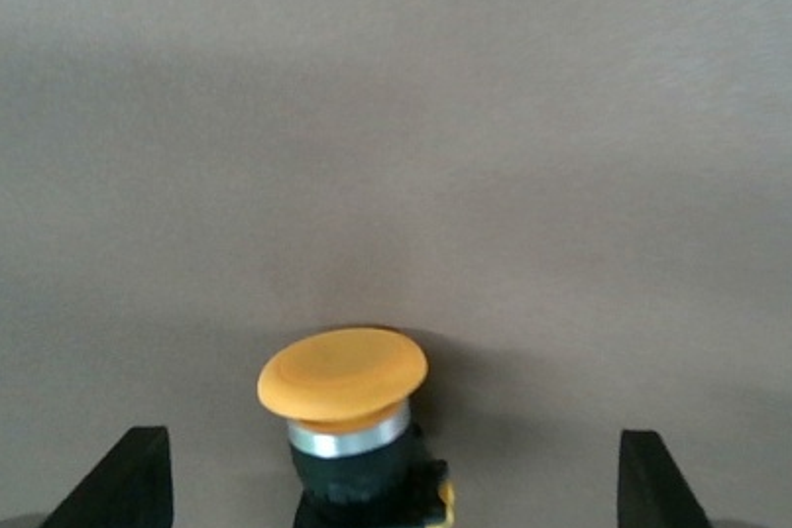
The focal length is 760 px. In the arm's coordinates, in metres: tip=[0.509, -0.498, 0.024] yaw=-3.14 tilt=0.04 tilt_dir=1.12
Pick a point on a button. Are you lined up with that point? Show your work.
Button: at (356, 493)
Spot straight below the gripper: (396, 462)
Error right in the picture ≈ -0.009 m
Error up in the picture ≈ -0.007 m
Picture right, in the arm's axes = (cos(yaw), sin(yaw)) = (cos(-3.14), sin(-3.14)) = (-1.000, -0.002)
Picture up, in the arm's axes = (-sin(yaw), cos(yaw)) = (0.002, -1.000)
Move = error right × picture right + error up × picture up = -0.009 × (-1.000, -0.002) + (-0.007) × (0.002, -1.000) = (0.009, 0.007) m
Goal = tip + move = (0.509, -0.498) + (0.009, 0.007) = (0.518, -0.491) m
Length of the move = √(0.009² + 0.007²) = 0.011 m
Lined up (within 0.02 m)? 0.011 < 0.02, so yes
